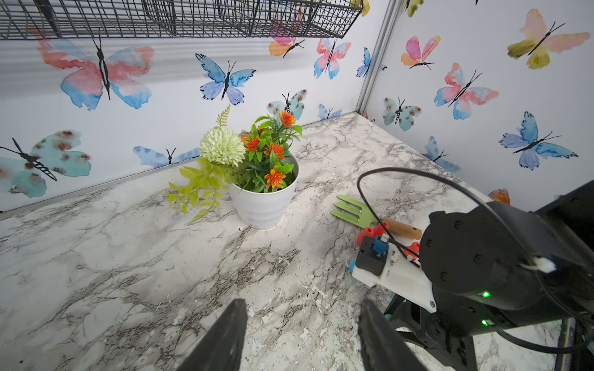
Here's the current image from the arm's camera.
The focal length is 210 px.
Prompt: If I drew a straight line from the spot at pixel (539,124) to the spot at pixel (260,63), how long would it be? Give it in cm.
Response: 70.9 cm.

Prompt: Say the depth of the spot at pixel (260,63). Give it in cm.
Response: 50.9 cm.

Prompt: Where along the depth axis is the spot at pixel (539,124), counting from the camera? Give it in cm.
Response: 51.8 cm.

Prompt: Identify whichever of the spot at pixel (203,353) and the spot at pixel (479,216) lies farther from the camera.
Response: The spot at pixel (479,216).

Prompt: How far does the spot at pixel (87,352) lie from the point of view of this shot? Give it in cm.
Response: 25.5 cm.

